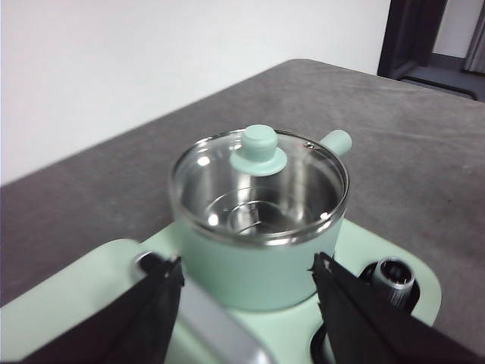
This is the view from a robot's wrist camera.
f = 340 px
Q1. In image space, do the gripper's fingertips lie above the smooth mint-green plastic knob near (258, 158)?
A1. no

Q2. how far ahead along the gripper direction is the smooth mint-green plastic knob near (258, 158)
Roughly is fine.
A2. about 17 centimetres

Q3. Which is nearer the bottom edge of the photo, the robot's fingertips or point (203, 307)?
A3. point (203, 307)

